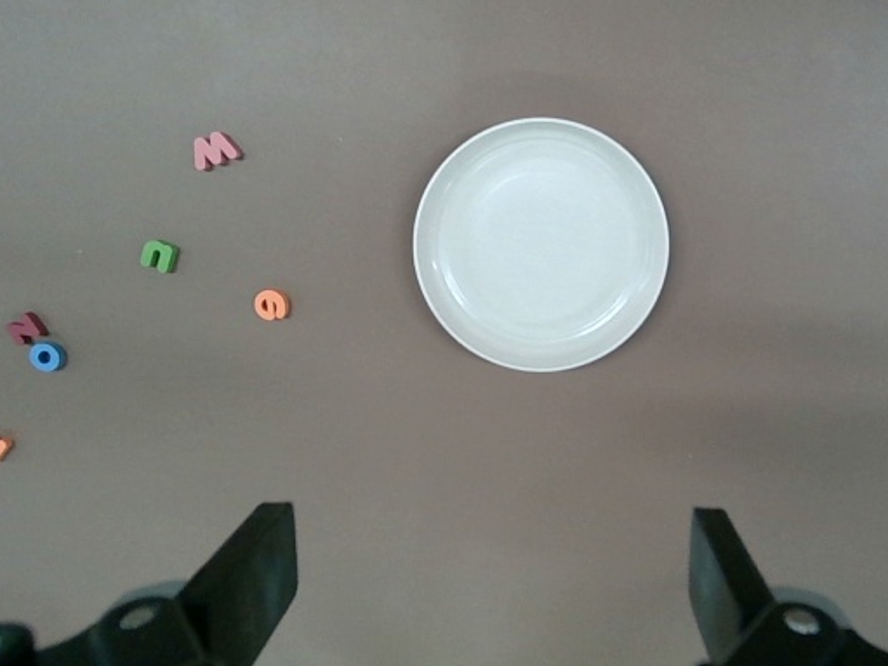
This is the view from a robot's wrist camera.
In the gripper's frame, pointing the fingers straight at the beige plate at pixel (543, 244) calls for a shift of 1.4 centimetres to the right and 4.2 centimetres up.
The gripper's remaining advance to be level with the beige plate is 38.5 centimetres.
